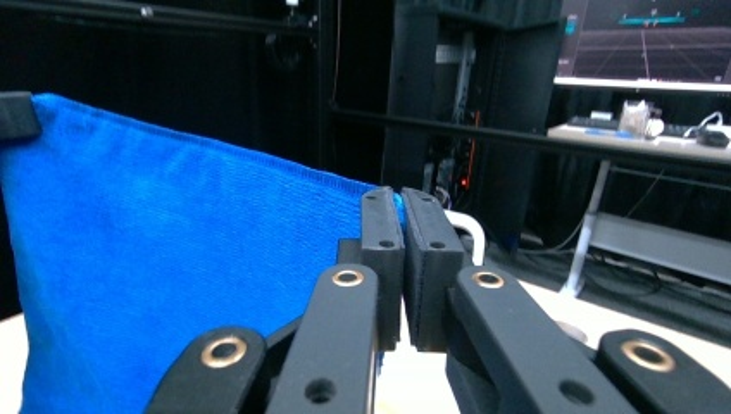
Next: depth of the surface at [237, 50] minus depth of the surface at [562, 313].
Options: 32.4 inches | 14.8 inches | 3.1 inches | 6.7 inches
32.4 inches
